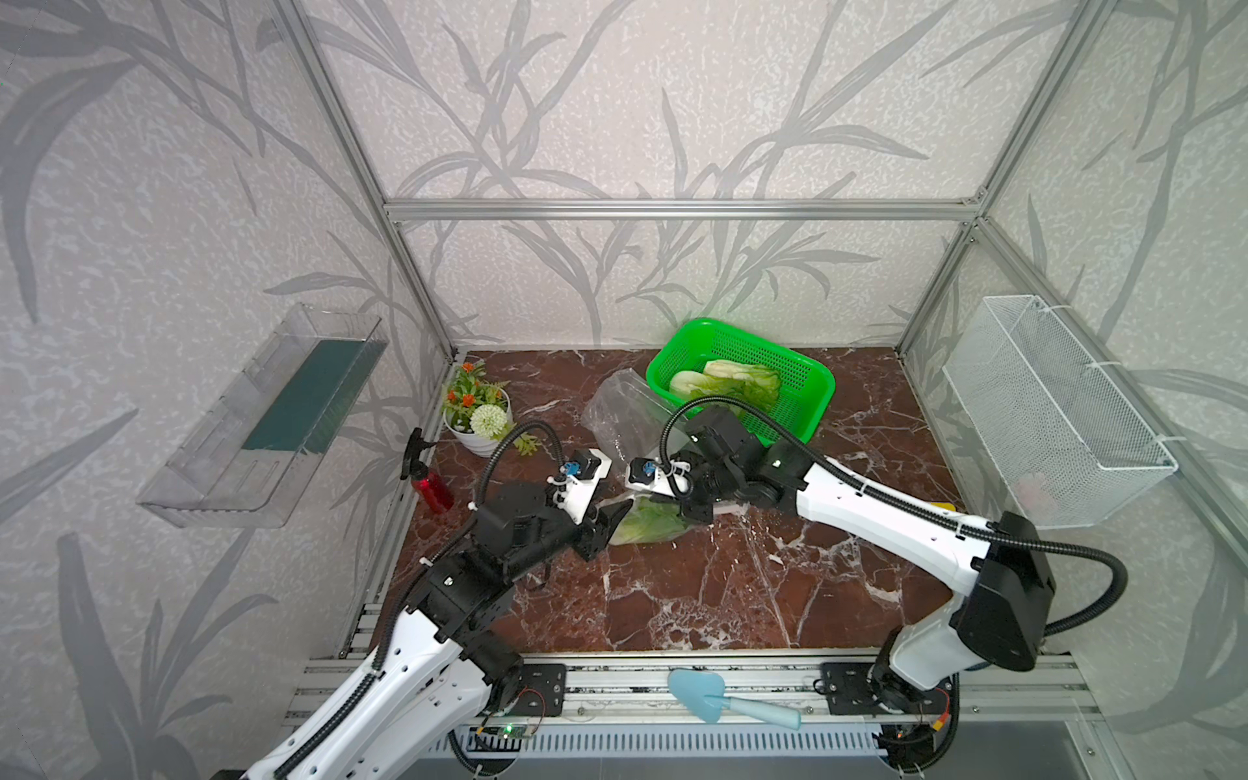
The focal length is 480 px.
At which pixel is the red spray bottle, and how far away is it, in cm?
(438, 497), 91.6 cm
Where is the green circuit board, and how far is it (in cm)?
(504, 731), 71.7 cm
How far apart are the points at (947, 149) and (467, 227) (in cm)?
95.4
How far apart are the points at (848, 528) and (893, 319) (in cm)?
85.9
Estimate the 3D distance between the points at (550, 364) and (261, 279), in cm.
60.7
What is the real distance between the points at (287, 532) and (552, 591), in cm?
42.6
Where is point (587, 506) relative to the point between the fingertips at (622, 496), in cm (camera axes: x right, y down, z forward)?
-3.7, -0.8, -9.8
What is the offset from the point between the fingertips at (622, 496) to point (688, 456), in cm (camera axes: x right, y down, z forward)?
9.7, -5.9, -0.2
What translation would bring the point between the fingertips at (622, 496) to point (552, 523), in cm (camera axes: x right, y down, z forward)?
-8.1, 1.1, -10.6
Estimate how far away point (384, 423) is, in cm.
99.8
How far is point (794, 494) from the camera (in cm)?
53.2
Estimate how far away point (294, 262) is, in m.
0.755
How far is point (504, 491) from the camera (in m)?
0.536
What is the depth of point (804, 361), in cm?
107.8
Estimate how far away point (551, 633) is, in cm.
81.0
